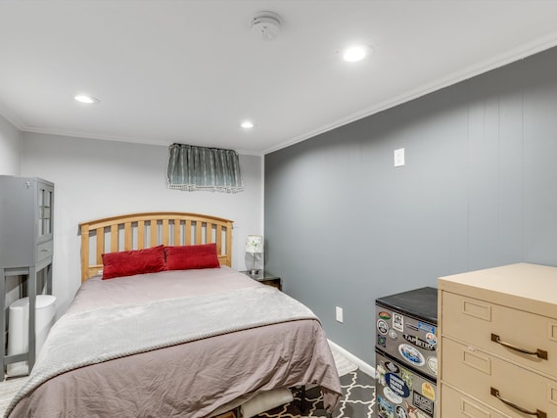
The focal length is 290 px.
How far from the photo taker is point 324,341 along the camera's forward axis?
75.6 inches

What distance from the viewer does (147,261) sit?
3190mm

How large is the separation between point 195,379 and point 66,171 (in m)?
2.87

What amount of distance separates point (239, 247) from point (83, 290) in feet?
6.44

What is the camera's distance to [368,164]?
2.53 meters

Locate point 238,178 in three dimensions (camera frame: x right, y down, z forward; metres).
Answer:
(-0.57, -0.43, 4.08)

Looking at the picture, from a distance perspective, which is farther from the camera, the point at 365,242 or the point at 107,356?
the point at 365,242

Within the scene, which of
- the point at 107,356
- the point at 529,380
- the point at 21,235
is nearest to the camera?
the point at 529,380

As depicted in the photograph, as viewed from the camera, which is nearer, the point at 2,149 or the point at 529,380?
the point at 529,380

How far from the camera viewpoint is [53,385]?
127 centimetres

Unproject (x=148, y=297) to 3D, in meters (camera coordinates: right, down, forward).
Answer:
(-1.06, 0.72, 2.36)

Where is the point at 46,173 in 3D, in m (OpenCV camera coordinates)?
(-2.50, -0.38, 3.12)

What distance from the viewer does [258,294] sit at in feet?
7.85

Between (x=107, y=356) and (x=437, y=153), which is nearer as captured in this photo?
(x=107, y=356)

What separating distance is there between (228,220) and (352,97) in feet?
7.81

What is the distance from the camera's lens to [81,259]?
3.22 meters

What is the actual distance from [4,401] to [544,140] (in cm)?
383

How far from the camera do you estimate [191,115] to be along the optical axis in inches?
104

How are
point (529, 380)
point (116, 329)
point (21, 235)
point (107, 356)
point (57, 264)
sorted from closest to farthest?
point (529, 380), point (107, 356), point (116, 329), point (21, 235), point (57, 264)

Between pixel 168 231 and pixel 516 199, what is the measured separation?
133 inches

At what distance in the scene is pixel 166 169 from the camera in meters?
3.70

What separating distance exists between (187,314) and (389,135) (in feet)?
6.64

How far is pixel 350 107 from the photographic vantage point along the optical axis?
8.03 ft
